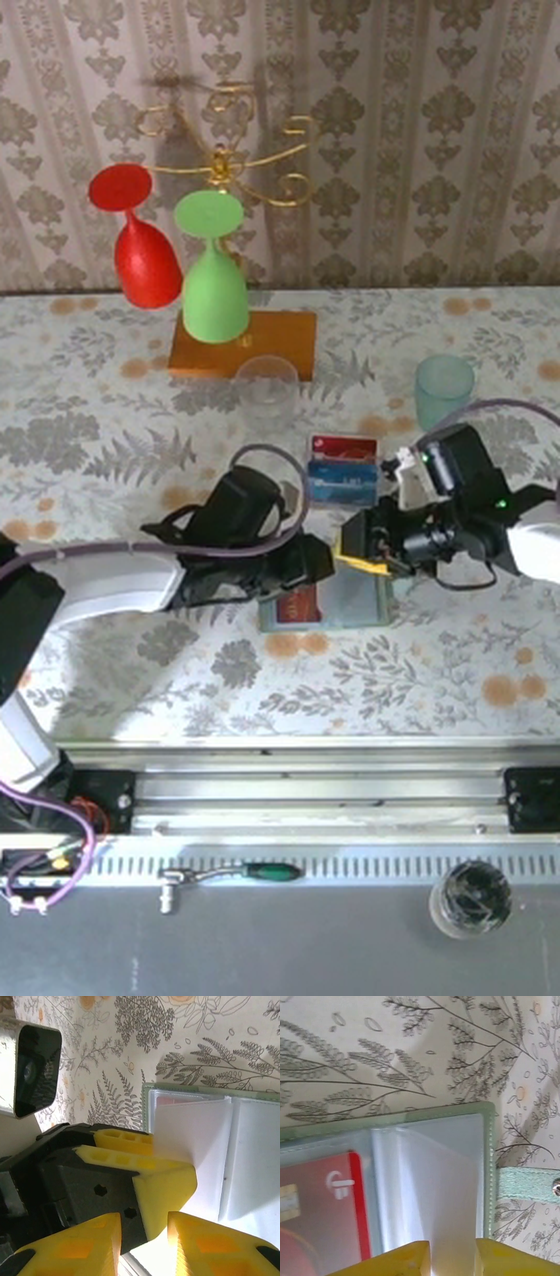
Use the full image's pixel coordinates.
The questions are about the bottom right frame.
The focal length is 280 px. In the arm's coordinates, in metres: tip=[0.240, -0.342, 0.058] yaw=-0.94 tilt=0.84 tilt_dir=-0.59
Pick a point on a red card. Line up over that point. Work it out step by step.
Red card: at (285, 1222)
Spot straight below the gripper: (393, 1223)
Offset right in the image ≈ -0.039 m
Offset up in the image ≈ 0.014 m
Image right, in the arm's axes = (cos(yaw), sin(yaw)) = (cos(-0.94), sin(-0.94)) = (0.590, -0.808)
Image up, in the arm's axes = (-sin(yaw), cos(yaw)) = (0.808, 0.590)
Move = offset right · image right + offset up · image up = -0.039 · (0.590, -0.808) + 0.014 · (0.808, 0.590) = (-0.012, 0.040) m
Target = tip + move = (0.240, -0.342) + (-0.012, 0.040) = (0.228, -0.302) m
Length of the move = √((-0.012)² + 0.040²) = 0.042 m
Lined up before moving (within 0.02 m)? 0.042 ≥ 0.02, so no
